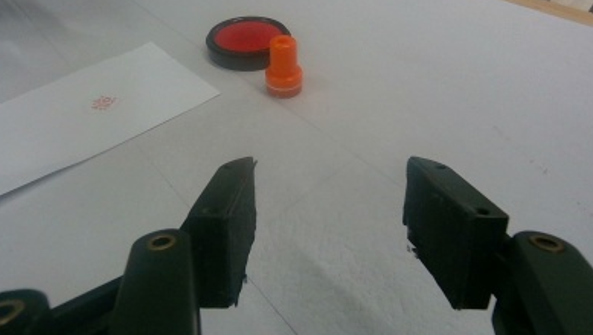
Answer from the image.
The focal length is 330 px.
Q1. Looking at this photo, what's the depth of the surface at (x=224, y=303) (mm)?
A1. It's roughly 75 mm from the lens.

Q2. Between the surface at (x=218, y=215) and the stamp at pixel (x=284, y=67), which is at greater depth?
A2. The stamp at pixel (x=284, y=67) lies farther out.

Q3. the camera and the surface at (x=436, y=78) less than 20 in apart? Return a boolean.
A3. true

